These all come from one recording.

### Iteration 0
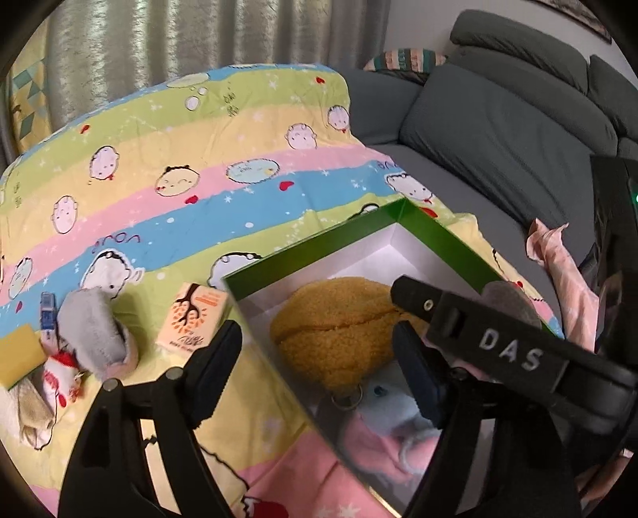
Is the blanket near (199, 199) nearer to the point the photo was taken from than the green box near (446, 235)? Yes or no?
No.

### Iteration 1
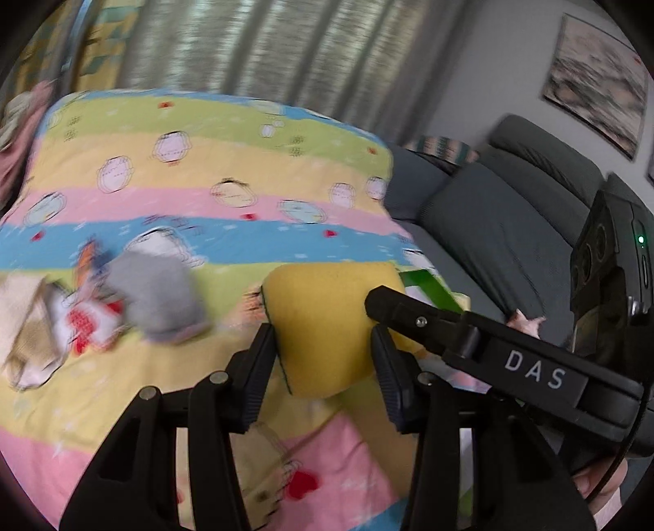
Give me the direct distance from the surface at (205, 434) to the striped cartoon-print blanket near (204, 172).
21.6 inches.
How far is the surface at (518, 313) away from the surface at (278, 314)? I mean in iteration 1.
27.8 inches.
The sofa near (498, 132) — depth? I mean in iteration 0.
18.2 inches.

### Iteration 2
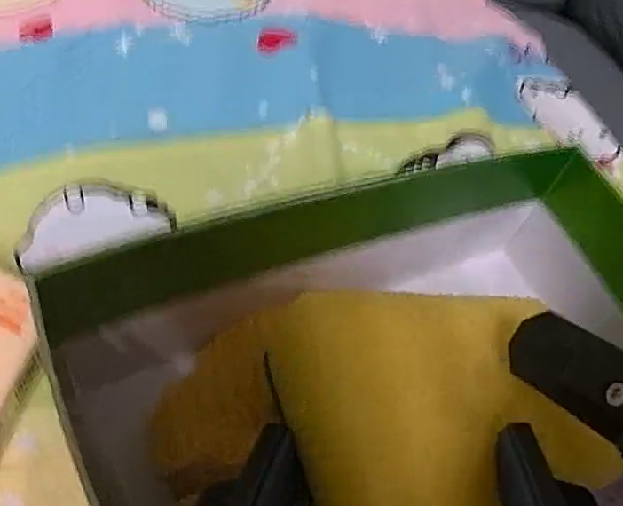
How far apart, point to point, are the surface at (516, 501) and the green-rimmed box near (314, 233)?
3.9 inches.
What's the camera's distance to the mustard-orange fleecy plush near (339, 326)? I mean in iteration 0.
6.0 inches.

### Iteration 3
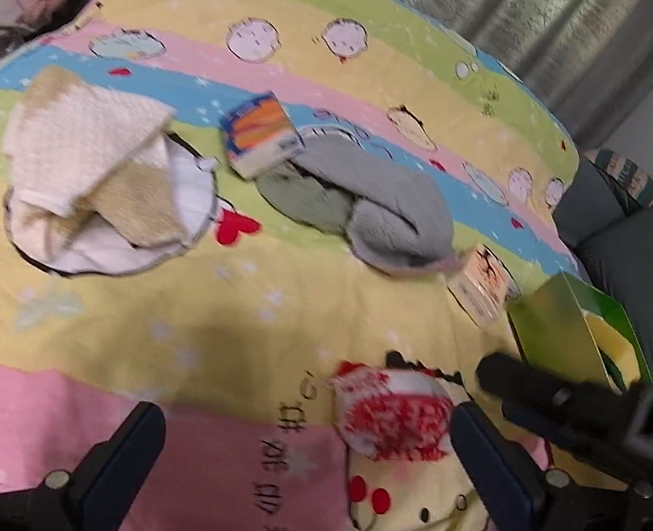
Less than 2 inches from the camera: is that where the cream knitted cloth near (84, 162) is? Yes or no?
No.
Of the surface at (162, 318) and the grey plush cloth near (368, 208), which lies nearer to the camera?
The surface at (162, 318).
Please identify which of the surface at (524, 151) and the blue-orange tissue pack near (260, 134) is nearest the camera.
The blue-orange tissue pack near (260, 134).
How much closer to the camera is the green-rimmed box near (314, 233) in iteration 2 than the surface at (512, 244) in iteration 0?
9.3 inches.

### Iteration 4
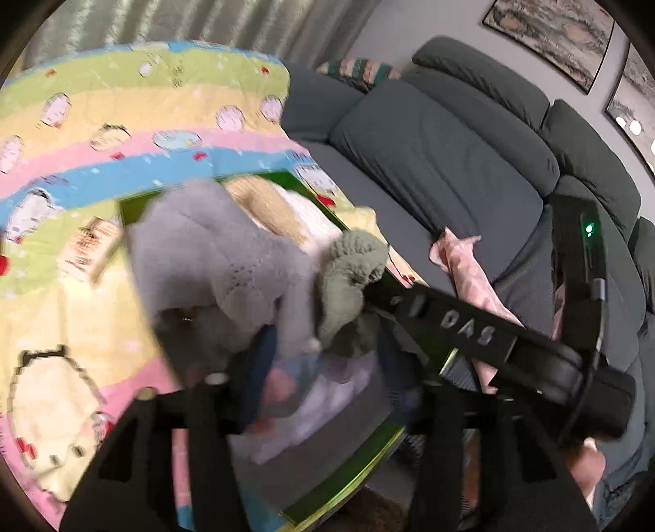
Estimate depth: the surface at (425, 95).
26.1 inches.
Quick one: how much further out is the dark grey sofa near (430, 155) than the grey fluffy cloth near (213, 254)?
19.9 inches.

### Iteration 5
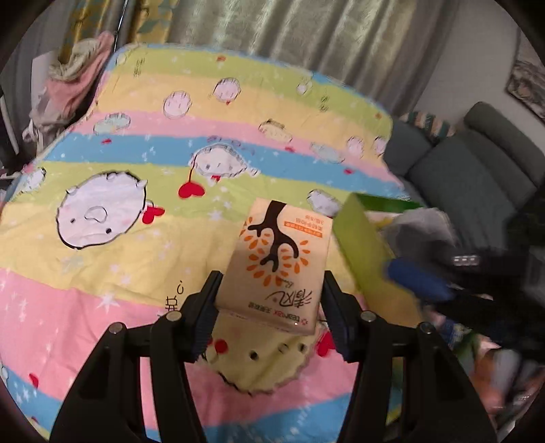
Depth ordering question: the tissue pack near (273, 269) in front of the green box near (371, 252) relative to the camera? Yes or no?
Yes.
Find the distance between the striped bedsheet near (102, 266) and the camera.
6.7 inches.
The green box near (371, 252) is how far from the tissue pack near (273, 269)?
7.0 inches.
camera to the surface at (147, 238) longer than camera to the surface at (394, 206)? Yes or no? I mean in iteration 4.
No.
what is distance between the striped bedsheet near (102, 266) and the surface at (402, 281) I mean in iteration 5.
11.2 inches.
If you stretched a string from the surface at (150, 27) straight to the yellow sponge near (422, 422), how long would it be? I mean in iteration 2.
12.2 inches.
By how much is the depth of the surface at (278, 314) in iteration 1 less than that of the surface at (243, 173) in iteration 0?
11.9 inches.
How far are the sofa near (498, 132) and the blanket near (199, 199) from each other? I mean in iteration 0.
28.9 inches.
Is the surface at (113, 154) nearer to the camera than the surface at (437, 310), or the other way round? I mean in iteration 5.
The surface at (437, 310).
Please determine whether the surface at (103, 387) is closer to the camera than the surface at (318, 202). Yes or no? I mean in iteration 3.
Yes.
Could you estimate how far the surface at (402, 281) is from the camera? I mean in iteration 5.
5.1 inches.
